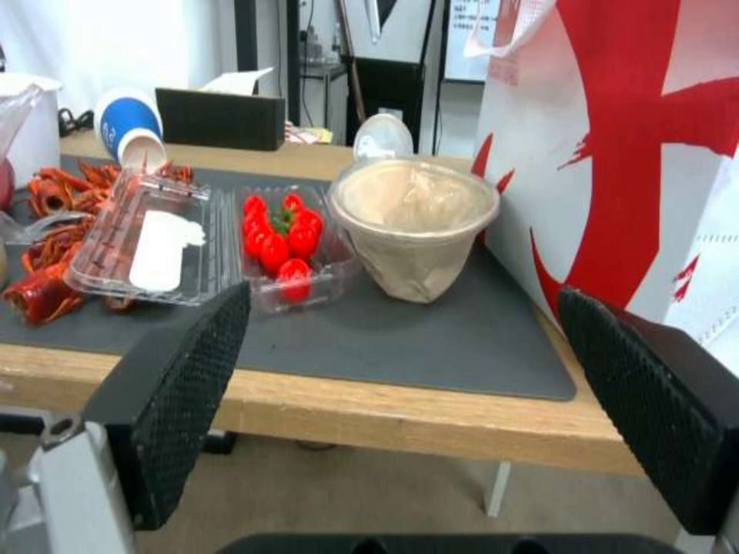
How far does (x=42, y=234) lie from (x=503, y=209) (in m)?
0.467

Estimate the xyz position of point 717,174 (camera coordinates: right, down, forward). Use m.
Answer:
(0.191, -0.043, 0.203)

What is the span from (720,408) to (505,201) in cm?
34.9

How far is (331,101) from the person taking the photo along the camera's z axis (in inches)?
81.25

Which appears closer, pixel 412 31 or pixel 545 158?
pixel 545 158

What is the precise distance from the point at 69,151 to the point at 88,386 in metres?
0.583

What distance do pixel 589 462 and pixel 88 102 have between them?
1071mm

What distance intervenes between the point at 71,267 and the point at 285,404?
17.2 cm

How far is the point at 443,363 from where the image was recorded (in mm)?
289

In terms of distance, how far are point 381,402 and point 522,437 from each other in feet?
0.309

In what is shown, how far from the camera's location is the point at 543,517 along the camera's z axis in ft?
3.710

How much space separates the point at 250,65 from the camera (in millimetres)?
934

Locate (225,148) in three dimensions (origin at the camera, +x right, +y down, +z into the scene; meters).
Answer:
(-0.296, -0.202, 0.761)

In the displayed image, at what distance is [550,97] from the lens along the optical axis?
1.065 feet

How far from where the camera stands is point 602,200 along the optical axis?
0.277m

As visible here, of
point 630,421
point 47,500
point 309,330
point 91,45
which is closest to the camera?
point 47,500

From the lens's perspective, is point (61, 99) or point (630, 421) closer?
point (630, 421)

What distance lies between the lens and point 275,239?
1.202 feet

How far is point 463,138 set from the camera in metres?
2.785

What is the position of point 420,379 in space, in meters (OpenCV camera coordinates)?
(0.037, 0.056, 0.274)

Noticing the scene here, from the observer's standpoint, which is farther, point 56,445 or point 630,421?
point 630,421

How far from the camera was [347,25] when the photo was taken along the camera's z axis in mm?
2476

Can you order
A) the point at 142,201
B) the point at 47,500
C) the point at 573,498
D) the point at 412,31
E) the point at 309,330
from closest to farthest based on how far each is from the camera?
the point at 47,500 → the point at 309,330 → the point at 142,201 → the point at 573,498 → the point at 412,31
